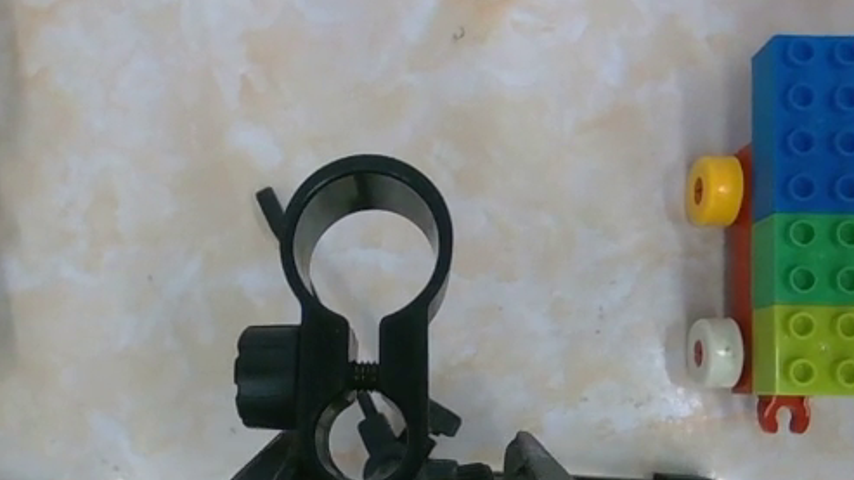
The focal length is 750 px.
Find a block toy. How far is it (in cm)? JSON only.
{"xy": [785, 193], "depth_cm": 25.9}
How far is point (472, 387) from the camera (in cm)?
30.8
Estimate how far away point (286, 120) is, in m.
0.315
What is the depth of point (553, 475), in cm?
11.6
